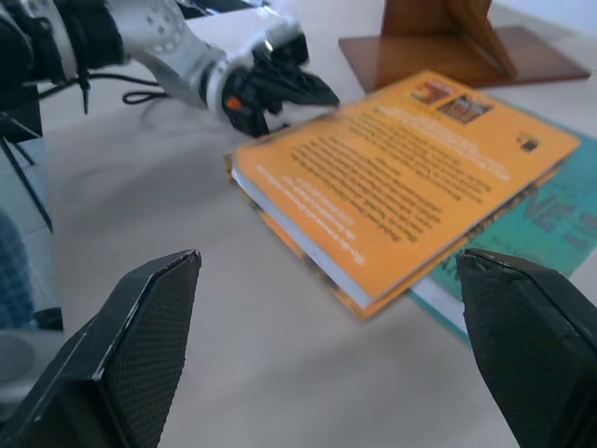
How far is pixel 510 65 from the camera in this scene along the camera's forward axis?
1.430ft

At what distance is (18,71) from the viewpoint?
26.4cm

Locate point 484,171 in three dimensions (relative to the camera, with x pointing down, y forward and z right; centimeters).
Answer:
(-4.1, 26.4, 13.8)

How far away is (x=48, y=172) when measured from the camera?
36.2cm

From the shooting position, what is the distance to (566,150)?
273mm

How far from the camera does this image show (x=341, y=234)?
9.27 inches

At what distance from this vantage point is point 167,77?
34.8cm

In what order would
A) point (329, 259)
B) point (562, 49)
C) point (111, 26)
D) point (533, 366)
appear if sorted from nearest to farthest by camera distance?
point (533, 366) → point (329, 259) → point (111, 26) → point (562, 49)

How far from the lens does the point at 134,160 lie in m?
0.37

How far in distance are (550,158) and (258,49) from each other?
26.2cm

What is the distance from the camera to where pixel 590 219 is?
26.4cm

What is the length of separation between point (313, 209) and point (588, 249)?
0.620 ft

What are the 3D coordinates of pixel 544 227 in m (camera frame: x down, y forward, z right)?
(0.000, 0.261, 0.180)

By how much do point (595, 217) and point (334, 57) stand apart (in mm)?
370

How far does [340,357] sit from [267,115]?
0.28 meters

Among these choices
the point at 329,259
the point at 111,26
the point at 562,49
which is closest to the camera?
the point at 329,259

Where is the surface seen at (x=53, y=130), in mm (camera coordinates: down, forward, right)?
(-110, 410, -276)

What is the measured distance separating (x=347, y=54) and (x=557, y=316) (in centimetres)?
49.7

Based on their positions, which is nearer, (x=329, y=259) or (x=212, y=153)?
(x=329, y=259)

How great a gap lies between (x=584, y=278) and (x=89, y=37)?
0.40 meters

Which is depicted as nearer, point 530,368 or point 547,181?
point 530,368

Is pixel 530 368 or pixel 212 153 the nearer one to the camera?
pixel 530 368

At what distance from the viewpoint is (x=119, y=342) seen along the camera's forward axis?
0.06 metres
